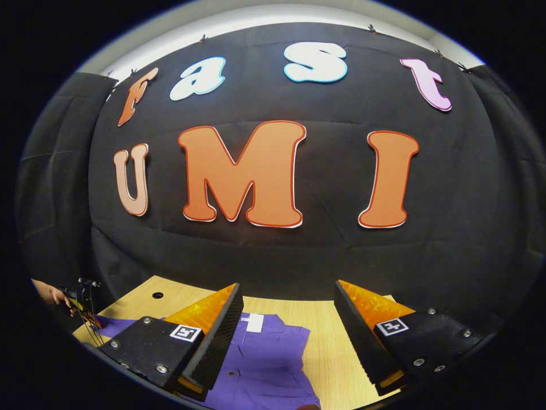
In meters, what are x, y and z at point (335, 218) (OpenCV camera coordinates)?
(0.166, 0.040, 0.461)

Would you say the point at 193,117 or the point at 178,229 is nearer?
the point at 193,117

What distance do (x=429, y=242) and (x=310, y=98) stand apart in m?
0.629

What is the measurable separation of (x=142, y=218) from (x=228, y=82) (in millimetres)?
621

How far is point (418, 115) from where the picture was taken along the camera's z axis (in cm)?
32.8

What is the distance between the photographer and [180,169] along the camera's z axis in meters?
0.493

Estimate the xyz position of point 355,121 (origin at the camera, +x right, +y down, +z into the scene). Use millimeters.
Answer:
(201, -236, 374)

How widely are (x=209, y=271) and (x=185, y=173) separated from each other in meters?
0.402

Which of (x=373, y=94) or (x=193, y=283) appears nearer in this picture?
(x=373, y=94)

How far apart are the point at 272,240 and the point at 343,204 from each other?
22.6 cm

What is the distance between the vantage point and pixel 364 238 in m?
0.471

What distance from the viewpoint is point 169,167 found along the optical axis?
49.9 cm

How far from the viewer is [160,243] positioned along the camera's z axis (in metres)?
0.601

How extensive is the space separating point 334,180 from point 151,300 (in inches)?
32.84

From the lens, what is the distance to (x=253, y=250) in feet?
1.767

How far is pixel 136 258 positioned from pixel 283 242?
2.414 feet

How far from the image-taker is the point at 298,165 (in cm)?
42.9

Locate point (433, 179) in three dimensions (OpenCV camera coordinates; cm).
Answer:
(46.9, -9.1, 37.5)

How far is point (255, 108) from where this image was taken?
41.4 centimetres

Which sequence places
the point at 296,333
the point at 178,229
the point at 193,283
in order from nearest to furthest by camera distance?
1. the point at 296,333
2. the point at 178,229
3. the point at 193,283

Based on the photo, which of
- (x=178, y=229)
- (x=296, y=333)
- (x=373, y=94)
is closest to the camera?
(x=373, y=94)

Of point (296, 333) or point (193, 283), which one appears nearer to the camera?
point (296, 333)

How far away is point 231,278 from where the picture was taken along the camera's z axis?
0.607m
